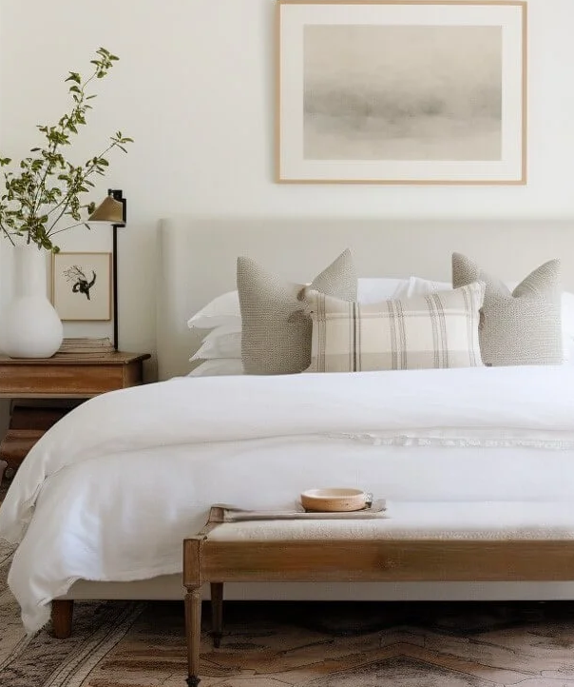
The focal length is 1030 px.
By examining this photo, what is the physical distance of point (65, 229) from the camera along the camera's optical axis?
4.92 m

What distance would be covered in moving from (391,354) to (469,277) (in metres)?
0.72

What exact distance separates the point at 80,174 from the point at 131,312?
695mm

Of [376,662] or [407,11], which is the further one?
[407,11]

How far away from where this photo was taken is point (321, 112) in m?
4.84

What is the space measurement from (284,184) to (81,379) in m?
1.31

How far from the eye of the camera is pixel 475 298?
3.71 metres

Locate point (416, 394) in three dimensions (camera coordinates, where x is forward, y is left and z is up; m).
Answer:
(2.74, -0.35, -0.14)

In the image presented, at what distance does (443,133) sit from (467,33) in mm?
478

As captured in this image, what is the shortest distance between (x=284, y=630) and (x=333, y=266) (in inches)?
69.6

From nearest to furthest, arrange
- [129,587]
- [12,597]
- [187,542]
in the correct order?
[187,542] < [129,587] < [12,597]

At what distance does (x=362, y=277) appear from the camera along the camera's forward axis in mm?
4766

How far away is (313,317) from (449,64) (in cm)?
177

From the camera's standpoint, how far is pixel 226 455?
2.66 m

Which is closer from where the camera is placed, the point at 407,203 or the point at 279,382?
the point at 279,382

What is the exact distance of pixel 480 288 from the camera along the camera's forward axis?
3.76 m

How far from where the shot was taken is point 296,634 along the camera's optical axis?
110 inches

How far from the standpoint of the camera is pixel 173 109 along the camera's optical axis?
192 inches

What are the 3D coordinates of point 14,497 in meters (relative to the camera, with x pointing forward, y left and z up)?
(2.77, 0.72, -0.40)

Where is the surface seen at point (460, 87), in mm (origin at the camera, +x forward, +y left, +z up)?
(4807, -816, 1206)

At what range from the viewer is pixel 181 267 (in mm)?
4775

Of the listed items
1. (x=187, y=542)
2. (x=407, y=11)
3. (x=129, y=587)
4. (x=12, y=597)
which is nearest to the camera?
(x=187, y=542)
